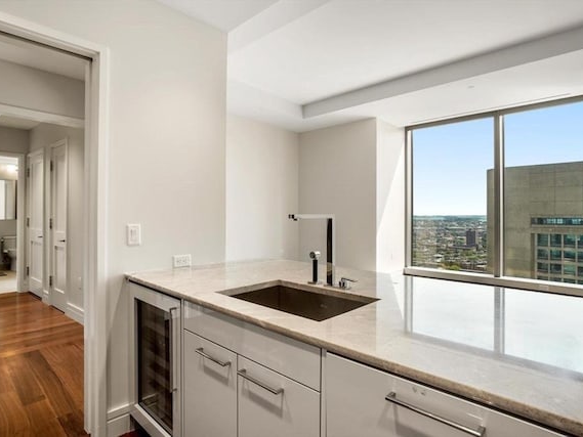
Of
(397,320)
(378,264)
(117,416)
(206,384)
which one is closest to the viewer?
(397,320)

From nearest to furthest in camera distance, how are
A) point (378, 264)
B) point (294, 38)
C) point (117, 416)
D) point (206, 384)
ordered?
point (206, 384) < point (117, 416) < point (294, 38) < point (378, 264)

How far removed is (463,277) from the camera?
4451 millimetres

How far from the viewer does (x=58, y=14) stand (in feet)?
5.83

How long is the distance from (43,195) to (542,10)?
5.81 metres

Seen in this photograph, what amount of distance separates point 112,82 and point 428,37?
2.43 metres

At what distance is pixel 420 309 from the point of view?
49.4 inches

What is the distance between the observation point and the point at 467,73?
324 centimetres

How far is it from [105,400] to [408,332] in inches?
67.8

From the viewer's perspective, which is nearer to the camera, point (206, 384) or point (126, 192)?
point (206, 384)

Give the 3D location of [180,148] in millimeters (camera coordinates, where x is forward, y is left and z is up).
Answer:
(2226, 697, 441)

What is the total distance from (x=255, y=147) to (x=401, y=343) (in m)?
4.21

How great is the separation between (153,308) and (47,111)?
2.67 meters

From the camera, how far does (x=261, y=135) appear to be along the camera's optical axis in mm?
4914

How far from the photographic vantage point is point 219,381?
1.34 meters

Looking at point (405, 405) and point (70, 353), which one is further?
point (70, 353)

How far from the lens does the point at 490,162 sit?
4.23 meters

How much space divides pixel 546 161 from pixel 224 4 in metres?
3.78

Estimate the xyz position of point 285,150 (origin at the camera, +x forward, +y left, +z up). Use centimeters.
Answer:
(523, 9, 101)

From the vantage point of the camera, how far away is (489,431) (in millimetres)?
674

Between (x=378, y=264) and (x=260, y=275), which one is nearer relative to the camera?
(x=260, y=275)

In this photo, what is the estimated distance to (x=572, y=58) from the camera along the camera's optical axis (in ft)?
9.13

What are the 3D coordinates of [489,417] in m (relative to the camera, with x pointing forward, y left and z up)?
(0.67, -0.39, -0.39)
